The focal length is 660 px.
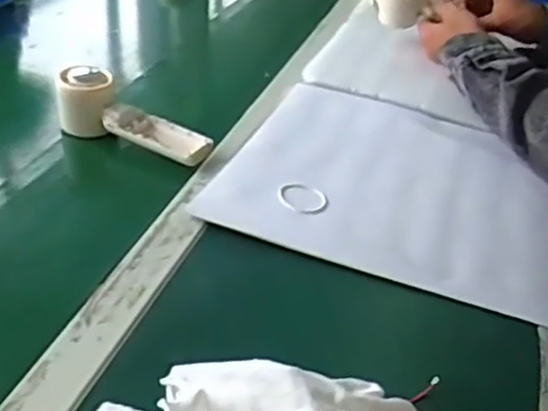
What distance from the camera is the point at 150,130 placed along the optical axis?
0.67 m

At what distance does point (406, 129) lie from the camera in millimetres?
723

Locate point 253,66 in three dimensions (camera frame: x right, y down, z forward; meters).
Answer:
(-0.053, -0.369, 1.775)

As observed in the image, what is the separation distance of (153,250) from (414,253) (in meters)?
0.22

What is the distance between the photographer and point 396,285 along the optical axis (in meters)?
0.54

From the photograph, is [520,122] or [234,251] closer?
[234,251]

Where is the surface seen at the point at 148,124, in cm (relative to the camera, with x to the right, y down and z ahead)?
(-12.5, -8.0, 67.2)

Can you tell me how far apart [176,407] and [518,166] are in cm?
47.1

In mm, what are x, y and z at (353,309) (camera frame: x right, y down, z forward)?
(63, 82, 515)

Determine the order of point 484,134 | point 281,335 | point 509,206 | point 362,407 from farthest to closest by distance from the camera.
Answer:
point 484,134 → point 509,206 → point 281,335 → point 362,407

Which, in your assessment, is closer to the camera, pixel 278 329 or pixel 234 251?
pixel 278 329

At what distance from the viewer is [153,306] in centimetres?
48.2

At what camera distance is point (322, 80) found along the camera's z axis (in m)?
0.82

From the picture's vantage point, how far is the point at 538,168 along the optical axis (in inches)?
26.46

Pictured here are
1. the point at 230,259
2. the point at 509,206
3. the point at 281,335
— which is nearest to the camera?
the point at 281,335

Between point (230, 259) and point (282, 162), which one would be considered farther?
point (282, 162)

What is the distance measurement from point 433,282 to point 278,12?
4.435ft

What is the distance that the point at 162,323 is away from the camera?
47.0 cm

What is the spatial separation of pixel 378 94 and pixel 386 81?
3.3 cm

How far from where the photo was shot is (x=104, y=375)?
16.88 inches

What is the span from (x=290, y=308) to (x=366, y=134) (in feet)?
0.88

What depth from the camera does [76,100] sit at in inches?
25.61

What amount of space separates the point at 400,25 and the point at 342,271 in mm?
510
